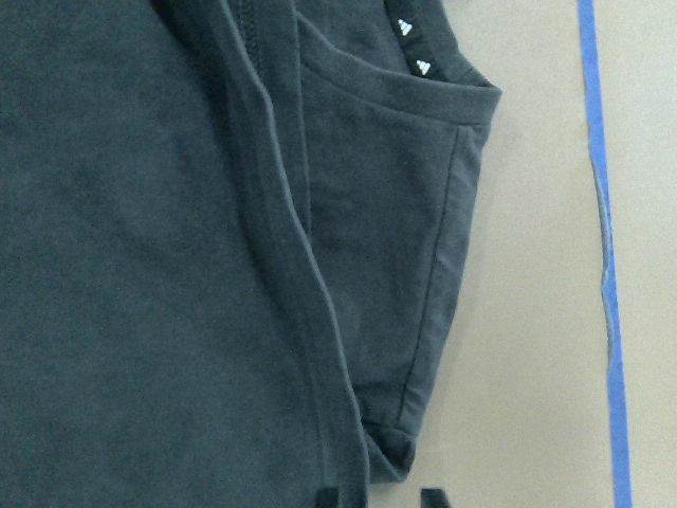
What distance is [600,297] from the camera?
0.23 m

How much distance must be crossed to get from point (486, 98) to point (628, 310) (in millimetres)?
125

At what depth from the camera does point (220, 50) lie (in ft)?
0.58

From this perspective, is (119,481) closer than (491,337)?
Yes

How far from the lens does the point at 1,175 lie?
0.15m

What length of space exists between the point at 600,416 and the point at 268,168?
0.19 meters

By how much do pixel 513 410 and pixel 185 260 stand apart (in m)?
0.15

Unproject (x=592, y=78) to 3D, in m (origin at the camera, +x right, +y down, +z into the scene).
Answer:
(0.125, -0.086, 0.242)

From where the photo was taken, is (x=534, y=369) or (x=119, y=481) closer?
(x=119, y=481)

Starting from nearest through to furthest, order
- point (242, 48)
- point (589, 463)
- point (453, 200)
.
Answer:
point (242, 48), point (453, 200), point (589, 463)

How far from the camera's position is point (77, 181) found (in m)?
0.16

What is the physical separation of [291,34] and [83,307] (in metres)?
0.12

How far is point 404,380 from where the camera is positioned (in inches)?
7.52

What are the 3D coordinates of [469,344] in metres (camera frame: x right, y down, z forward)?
(0.055, 0.039, 0.210)

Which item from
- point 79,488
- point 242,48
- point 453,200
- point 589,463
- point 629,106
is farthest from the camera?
point 629,106

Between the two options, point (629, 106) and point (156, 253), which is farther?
point (629, 106)

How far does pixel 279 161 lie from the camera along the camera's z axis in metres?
0.18

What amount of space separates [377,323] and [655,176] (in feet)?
0.56

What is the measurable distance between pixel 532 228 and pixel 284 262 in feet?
0.39

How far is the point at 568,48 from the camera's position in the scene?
0.785ft

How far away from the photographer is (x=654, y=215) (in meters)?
0.25

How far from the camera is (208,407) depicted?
0.17 m

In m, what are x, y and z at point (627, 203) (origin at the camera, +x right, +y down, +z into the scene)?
(0.142, -0.024, 0.242)
